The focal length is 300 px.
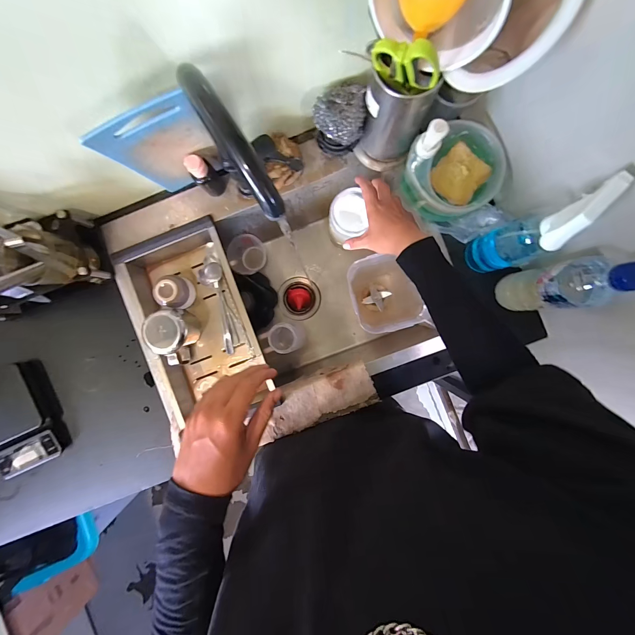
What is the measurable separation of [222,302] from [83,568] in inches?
68.02

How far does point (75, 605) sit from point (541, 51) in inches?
91.25

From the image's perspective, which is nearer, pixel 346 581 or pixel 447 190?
pixel 346 581

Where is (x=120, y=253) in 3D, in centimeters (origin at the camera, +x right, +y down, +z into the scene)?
(-37.4, -12.3, 56.5)

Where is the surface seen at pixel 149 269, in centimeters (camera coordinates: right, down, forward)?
(-35.1, -10.1, 62.2)

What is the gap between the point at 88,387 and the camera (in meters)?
0.58

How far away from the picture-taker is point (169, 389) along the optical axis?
567 mm

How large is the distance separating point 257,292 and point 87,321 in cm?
34.9

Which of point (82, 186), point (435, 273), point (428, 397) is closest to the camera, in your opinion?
point (435, 273)

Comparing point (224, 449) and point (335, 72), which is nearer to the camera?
point (224, 449)

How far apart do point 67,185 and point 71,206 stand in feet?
0.16

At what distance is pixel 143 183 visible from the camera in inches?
20.83

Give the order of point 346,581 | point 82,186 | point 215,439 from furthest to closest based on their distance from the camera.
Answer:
point 82,186
point 215,439
point 346,581

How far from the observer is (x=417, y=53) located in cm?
33.0

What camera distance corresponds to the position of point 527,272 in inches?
18.27

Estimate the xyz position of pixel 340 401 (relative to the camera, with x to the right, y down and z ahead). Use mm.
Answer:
(43, 158, 560)

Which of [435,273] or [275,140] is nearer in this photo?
[435,273]

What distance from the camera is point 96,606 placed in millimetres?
1411

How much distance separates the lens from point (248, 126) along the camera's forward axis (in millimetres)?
480

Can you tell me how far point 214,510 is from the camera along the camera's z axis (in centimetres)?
28.4

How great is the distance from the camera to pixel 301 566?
229 millimetres

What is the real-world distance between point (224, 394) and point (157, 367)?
32.8cm

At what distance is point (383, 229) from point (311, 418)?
0.36m
